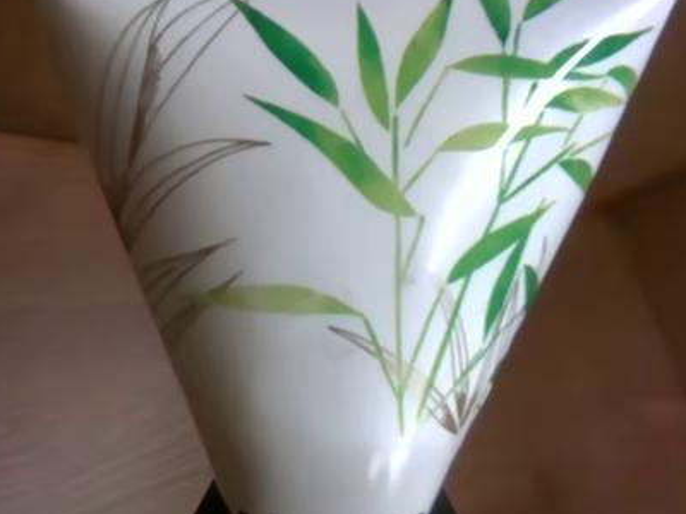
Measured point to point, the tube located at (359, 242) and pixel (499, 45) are 3 cm apart.
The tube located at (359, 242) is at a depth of 7 cm.
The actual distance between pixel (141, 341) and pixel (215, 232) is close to 46 cm.
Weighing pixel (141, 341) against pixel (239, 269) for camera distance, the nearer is pixel (239, 269).
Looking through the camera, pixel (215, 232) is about 7 cm away.
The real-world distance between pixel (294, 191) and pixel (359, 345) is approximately 2 cm.
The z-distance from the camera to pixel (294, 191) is 7 cm.
